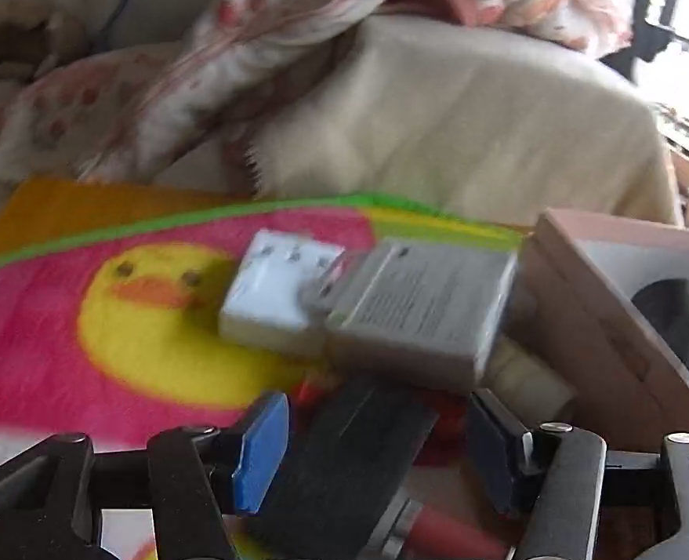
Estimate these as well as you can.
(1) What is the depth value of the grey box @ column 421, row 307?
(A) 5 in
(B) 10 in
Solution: B
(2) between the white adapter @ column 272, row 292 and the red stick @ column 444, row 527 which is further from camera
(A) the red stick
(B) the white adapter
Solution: B
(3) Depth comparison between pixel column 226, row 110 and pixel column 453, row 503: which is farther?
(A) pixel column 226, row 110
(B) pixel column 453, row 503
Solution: A
